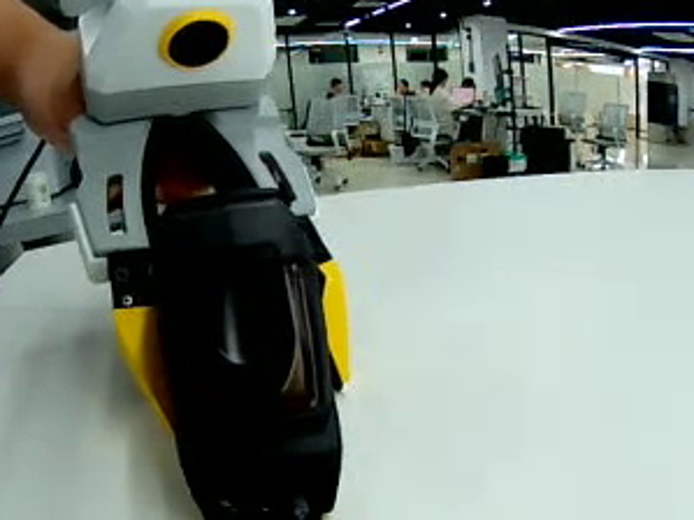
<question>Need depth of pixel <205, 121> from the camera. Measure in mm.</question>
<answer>~198 millimeters</answer>
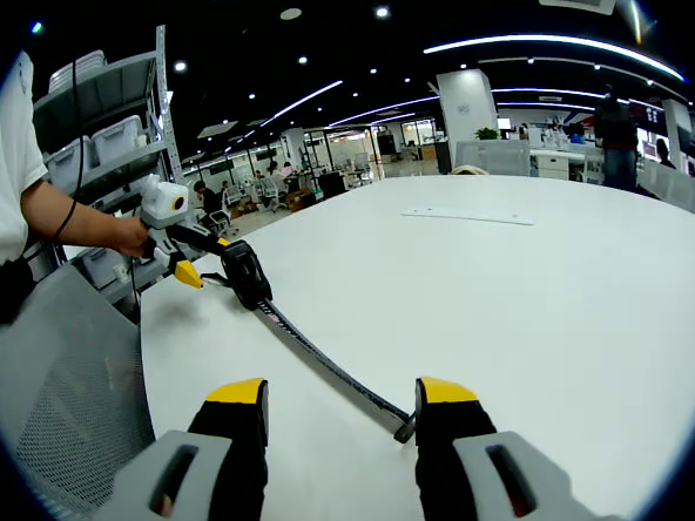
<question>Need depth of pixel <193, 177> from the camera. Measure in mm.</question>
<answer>~4743 millimeters</answer>
